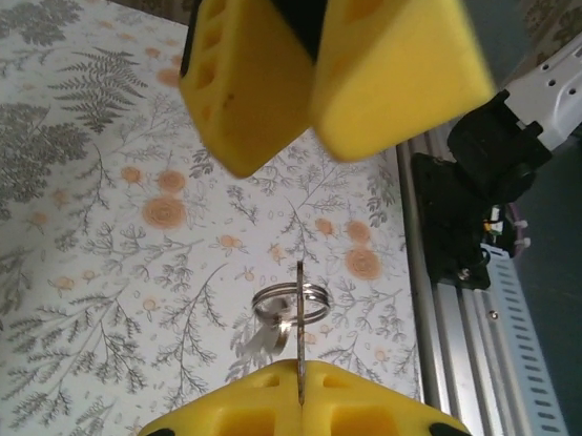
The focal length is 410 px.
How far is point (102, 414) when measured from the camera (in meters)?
0.272

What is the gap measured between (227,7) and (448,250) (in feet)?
1.286

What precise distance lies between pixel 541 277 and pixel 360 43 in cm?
50.2

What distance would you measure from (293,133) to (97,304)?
0.842 ft

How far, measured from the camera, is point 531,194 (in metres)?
0.583

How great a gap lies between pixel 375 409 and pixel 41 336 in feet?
0.985

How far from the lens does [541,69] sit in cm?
37.0

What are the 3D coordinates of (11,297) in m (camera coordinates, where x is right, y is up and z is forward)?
(-0.209, -0.060, 0.302)

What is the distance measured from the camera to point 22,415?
0.259 metres

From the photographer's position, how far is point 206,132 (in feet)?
0.373

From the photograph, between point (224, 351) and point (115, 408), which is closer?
point (115, 408)

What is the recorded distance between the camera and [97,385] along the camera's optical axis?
0.282 m

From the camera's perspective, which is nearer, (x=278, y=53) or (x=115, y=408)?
(x=278, y=53)

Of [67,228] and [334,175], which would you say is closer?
[67,228]

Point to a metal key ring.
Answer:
[290,299]

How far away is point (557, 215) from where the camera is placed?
56.9cm

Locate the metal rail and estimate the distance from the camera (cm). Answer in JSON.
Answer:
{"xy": [458, 325], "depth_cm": 40.3}

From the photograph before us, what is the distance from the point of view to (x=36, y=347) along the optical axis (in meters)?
0.286

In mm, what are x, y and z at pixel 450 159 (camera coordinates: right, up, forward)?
(223, 82, 573)
